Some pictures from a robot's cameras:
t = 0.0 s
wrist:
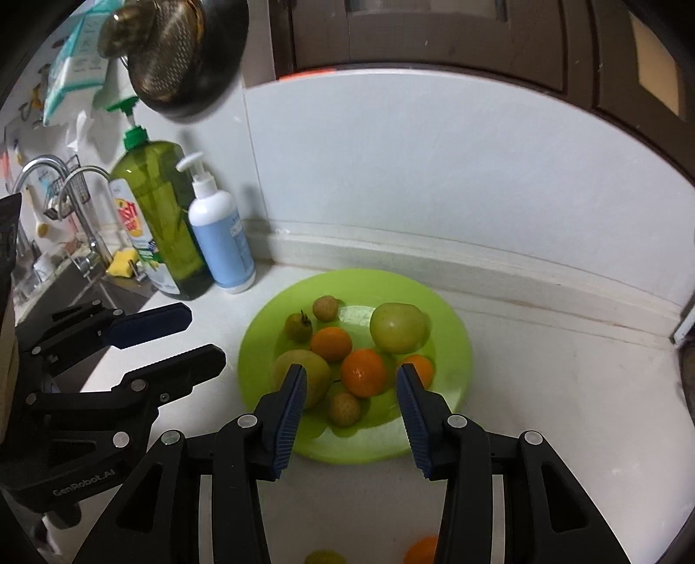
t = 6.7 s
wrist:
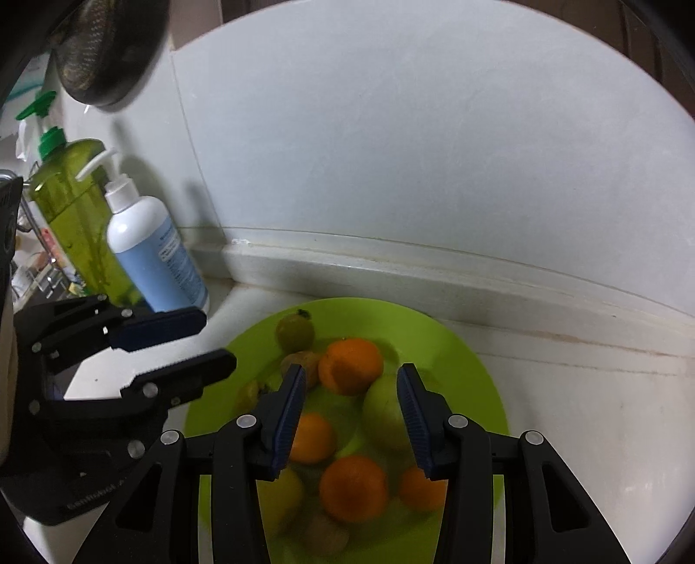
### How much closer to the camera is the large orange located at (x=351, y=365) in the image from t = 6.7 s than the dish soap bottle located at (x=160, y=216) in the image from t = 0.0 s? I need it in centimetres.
8.5 cm

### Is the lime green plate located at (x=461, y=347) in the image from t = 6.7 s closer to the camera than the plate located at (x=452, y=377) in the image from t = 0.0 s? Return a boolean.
true

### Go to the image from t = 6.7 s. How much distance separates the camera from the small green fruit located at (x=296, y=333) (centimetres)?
18.8 cm

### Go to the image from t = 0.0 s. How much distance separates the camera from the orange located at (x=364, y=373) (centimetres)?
20.1 cm

